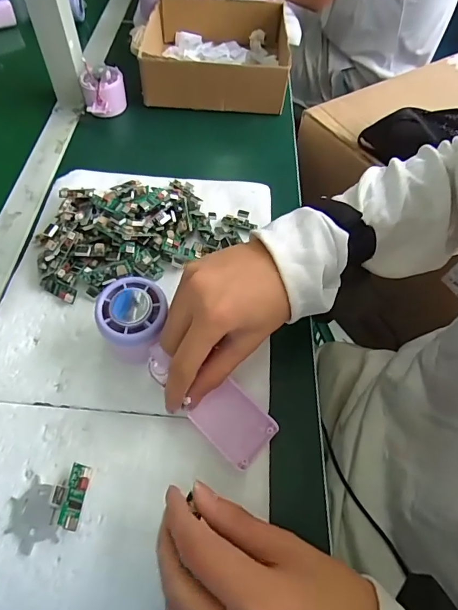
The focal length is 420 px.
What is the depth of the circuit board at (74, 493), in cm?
28.5
